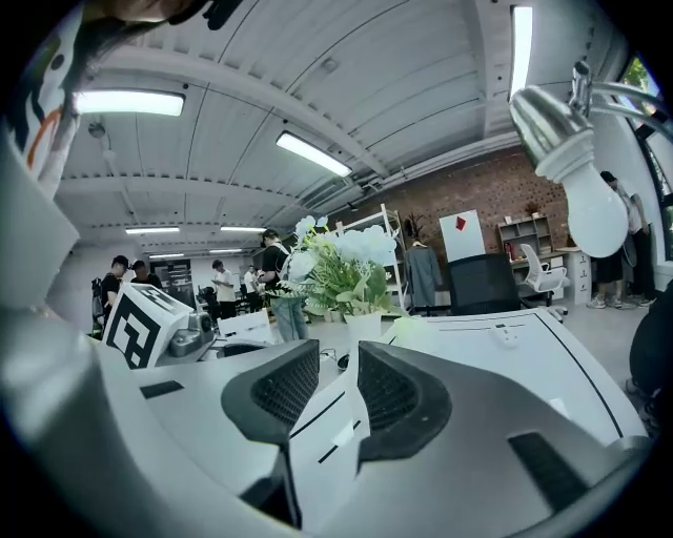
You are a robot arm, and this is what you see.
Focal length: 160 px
1. If you measured straight from the vase at column 364, row 326 to the point at column 348, row 148 with a ruler, what would you get? Roughly is fine. Spell it out.
two hundred forty-one centimetres
2. Hey, which is nearer the camera, the vase at column 364, row 326 or the point at column 467, row 165?
the vase at column 364, row 326
3. Tell me how much more distant the point at column 348, row 148 is than the point at column 232, row 133. Roughly is fine. Spell it out.
fifty-five centimetres
